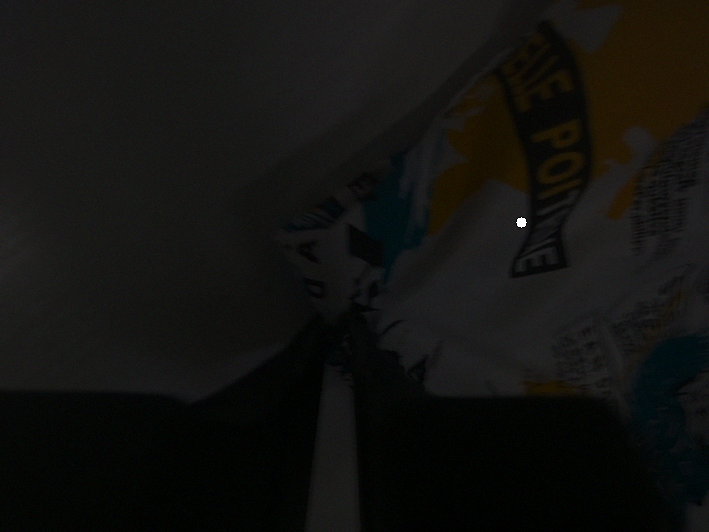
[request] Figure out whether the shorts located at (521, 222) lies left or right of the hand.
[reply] right
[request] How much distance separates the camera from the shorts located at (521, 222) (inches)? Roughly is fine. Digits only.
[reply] 5
